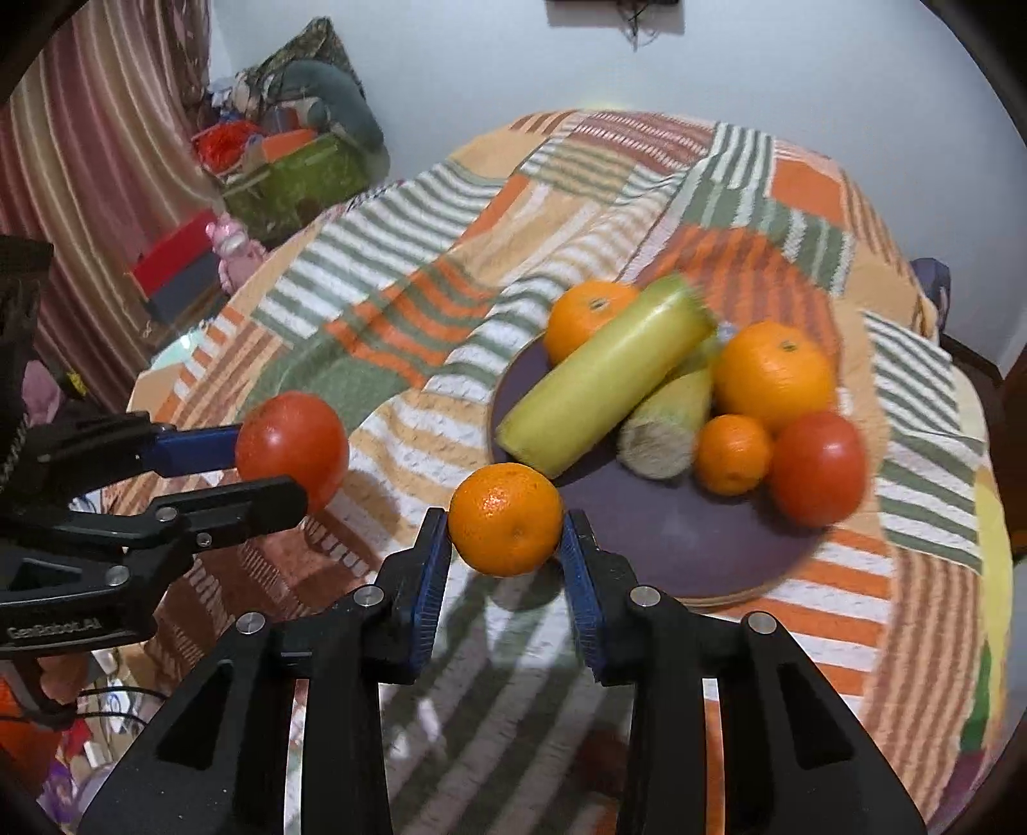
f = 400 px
Query: Which side of centre, right or left, is the only one the part of the dark purple plate near <680, 546> is absent from?
Result: Left
Query: When the dark purple plate near <680, 546> is dragged toward the photo's centre, which side of it leads, left or right?
Result: Left
